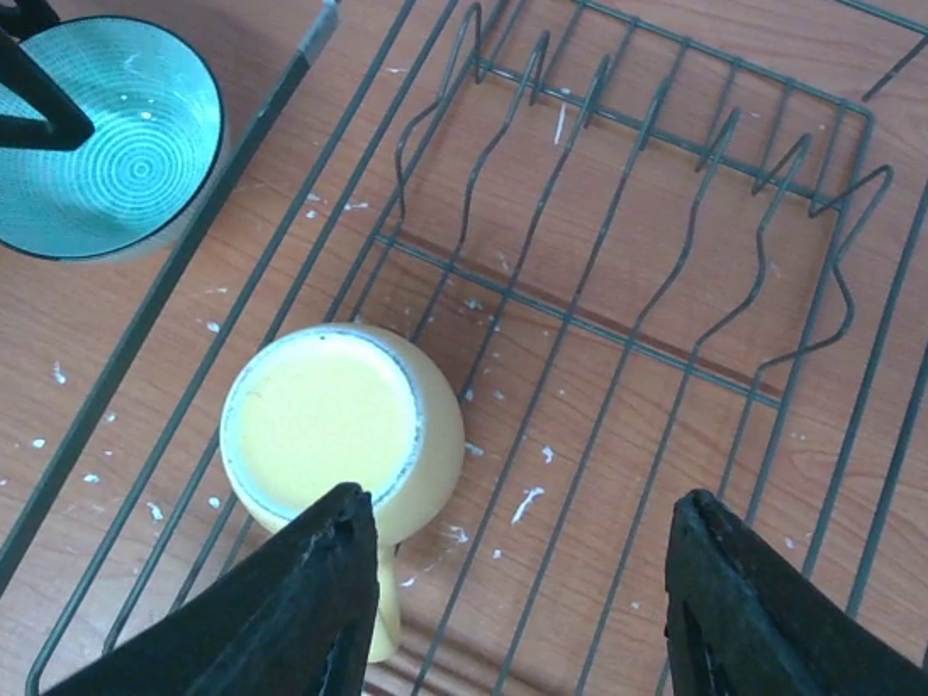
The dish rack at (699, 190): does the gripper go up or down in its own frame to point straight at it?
Move down.
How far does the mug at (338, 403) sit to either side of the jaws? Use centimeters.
Maybe 5.4 cm left.
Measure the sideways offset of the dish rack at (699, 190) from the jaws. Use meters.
About 0.088 m right.
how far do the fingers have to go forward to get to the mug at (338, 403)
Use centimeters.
It's 8.3 cm.
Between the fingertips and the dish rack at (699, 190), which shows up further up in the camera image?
The dish rack at (699, 190) is further up in the camera image.
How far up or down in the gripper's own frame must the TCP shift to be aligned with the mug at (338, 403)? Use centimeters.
It's 4.5 cm down.
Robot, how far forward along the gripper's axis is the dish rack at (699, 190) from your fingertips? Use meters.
Around 0.255 m forward.
